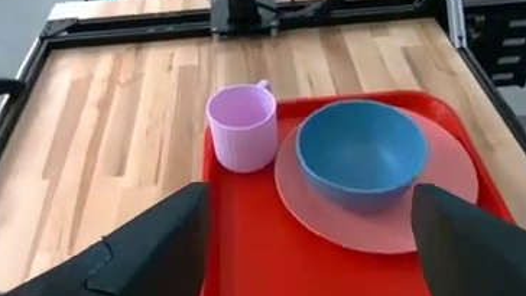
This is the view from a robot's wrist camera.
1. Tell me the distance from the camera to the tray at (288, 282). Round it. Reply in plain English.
The tray at (288, 282) appears at a camera distance of 20 in.
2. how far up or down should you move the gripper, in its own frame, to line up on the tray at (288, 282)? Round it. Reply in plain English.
Measured in the wrist cam image, the tray at (288, 282)'s vertical distance from the end effector's aim line is 11 in down.
